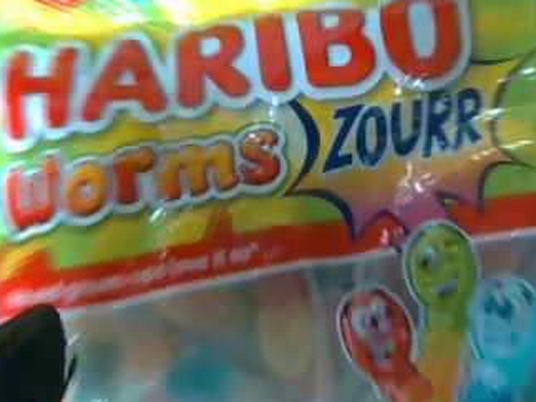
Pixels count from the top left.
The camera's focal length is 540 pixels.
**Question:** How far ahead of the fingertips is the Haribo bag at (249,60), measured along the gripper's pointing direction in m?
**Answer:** 0.04 metres

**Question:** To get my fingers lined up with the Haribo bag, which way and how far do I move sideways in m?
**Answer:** left 0.01 metres

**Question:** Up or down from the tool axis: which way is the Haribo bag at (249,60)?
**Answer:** up

